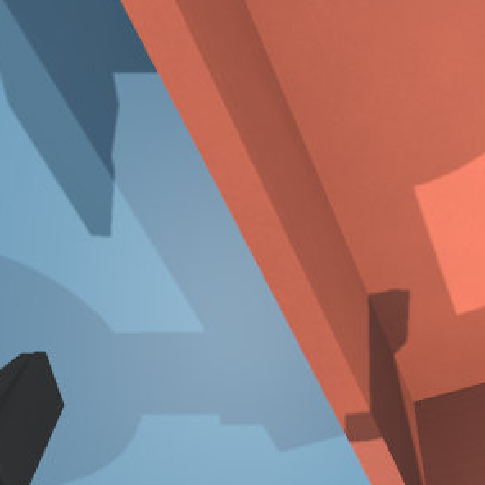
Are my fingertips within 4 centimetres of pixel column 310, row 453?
nope
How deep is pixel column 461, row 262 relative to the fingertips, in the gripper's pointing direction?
about 2.9 centimetres
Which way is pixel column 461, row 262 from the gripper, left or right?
right
